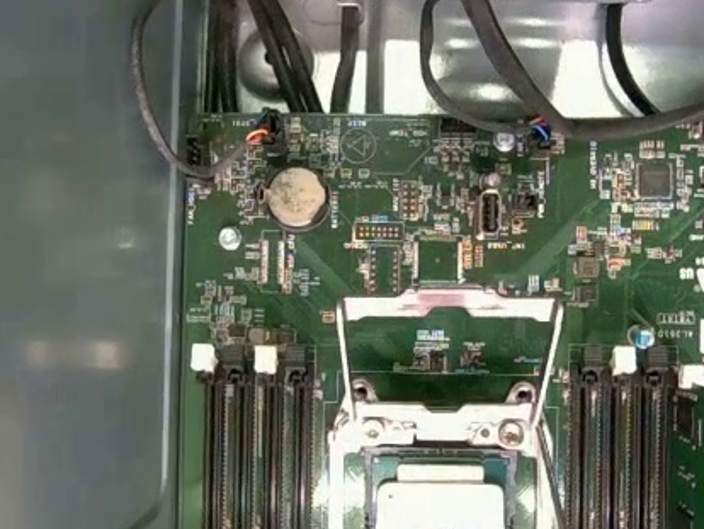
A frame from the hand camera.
Between pixel x=111, y=228 and pixel x=97, y=441, how far is it, in meters? A rough figure will do. Just the number.

0.06

For this image, is the camera closer to pixel x=97, y=441 or not, when compared with the thin silver frame cover near x=446, y=305? (Y/N)

Y.

How far back from the lens is pixel x=187, y=75, in meters? A rough figure will do. Just the number.

0.24

Tell me how far it is between pixel x=696, y=17 and the thin silver frame cover near x=446, y=305. Measure in meters. A rough figure will do. Just the number.

0.14

Next, the distance between pixel x=524, y=494 and pixel x=293, y=356. Measure in meters. A rough figure will do. Just the number.

0.09

